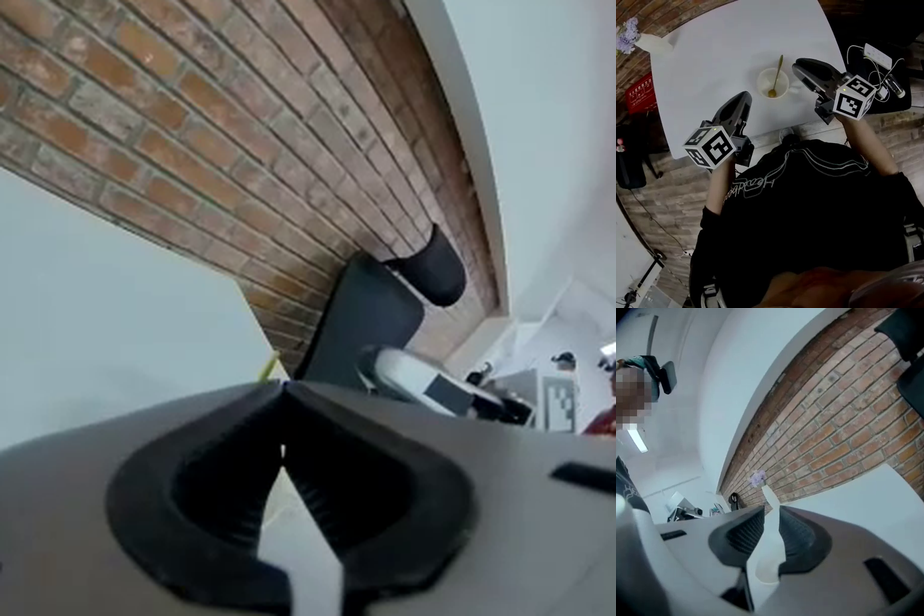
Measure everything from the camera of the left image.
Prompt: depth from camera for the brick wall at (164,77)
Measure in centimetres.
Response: About 34.8 centimetres

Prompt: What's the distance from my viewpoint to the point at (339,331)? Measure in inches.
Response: About 33.2 inches

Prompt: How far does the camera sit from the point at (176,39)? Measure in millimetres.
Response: About 314 millimetres

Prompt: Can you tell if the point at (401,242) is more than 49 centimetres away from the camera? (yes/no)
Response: Yes

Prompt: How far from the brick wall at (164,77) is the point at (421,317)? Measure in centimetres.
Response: About 107.9 centimetres

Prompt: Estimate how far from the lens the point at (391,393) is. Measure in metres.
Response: About 0.231 metres

